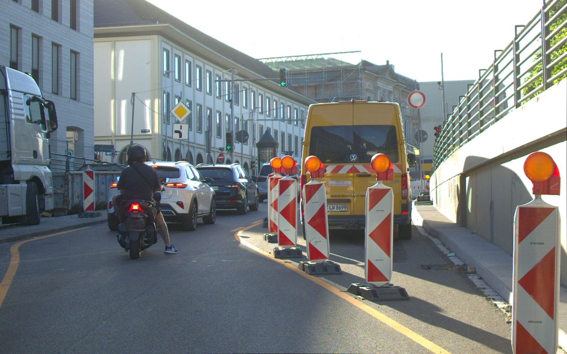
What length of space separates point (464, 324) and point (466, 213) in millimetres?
11124

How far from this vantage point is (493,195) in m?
16.6

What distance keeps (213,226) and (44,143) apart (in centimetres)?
419

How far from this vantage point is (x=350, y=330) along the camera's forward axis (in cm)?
900

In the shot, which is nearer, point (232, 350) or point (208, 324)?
point (232, 350)

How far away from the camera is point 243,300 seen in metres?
10.8

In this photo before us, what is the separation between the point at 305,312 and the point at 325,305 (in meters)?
0.52

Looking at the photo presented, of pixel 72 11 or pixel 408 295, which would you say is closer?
pixel 408 295

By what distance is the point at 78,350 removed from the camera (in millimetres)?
7943

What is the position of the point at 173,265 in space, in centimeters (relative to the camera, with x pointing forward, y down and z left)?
(1432, 130, 153)

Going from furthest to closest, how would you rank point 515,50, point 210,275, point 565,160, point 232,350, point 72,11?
point 72,11
point 515,50
point 210,275
point 565,160
point 232,350

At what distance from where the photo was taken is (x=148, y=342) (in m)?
8.25

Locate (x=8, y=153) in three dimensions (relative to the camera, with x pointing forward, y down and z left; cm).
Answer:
(2170, -42, 586)

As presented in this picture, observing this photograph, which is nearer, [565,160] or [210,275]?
[565,160]

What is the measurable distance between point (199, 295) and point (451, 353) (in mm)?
4109

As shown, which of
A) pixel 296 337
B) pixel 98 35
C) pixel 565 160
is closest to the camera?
pixel 296 337

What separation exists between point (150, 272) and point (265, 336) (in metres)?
4.96

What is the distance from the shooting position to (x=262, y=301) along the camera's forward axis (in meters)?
10.7

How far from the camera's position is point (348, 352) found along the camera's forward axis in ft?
26.0

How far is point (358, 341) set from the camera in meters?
8.42

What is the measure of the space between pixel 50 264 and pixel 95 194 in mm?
11427

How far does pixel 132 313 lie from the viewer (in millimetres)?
9833

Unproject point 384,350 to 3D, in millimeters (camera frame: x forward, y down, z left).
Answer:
(8075, 1401, -823)
